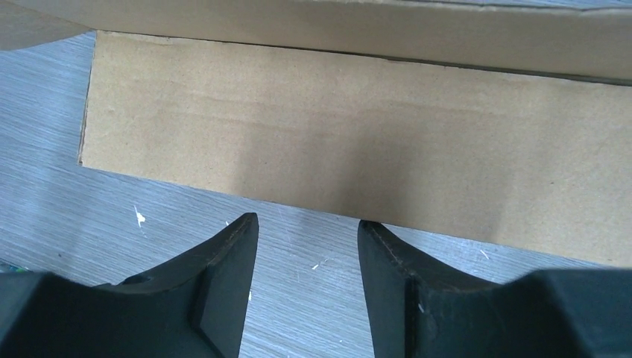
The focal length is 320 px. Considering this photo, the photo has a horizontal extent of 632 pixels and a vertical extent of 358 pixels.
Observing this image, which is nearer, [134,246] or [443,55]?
[443,55]

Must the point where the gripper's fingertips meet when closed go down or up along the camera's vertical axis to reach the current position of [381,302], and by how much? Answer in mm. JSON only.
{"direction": "down", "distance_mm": 20}

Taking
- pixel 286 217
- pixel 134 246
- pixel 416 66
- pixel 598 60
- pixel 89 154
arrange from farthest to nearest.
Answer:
pixel 134 246 → pixel 286 217 → pixel 89 154 → pixel 416 66 → pixel 598 60

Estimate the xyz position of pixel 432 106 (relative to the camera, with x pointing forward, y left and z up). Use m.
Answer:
(0.114, -0.043, 0.027)

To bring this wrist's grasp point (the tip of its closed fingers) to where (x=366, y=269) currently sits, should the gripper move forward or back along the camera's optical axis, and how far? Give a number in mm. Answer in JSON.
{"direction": "back", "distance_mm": 22}

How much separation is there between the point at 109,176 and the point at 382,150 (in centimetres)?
33.2

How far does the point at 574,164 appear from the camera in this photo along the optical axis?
0.107m

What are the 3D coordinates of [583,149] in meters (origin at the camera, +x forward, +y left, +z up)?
(0.107, -0.091, 0.011)

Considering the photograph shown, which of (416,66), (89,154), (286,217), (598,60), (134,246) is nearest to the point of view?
(598,60)

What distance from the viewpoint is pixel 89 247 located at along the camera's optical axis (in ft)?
1.133

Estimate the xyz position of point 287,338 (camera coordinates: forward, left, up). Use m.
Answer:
(0.306, 0.024, -0.149)

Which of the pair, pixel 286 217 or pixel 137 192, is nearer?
pixel 286 217

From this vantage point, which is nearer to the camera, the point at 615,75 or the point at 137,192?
the point at 615,75

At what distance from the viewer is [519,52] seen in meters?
0.093

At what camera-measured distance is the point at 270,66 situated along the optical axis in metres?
0.124

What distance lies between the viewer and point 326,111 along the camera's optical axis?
12.1 centimetres

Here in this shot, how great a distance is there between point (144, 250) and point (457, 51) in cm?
34.0

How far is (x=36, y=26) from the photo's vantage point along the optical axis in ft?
0.428

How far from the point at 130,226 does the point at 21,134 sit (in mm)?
175

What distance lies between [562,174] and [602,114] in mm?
23

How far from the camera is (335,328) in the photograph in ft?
0.981

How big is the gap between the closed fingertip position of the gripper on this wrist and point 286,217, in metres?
0.163

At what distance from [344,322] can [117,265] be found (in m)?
0.244

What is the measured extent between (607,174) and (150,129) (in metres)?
0.169

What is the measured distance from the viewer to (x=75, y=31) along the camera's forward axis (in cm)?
13.9

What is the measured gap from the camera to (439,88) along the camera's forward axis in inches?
4.48

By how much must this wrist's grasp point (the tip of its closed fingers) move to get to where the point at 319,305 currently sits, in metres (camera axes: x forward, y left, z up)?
(0.153, -0.010, -0.097)
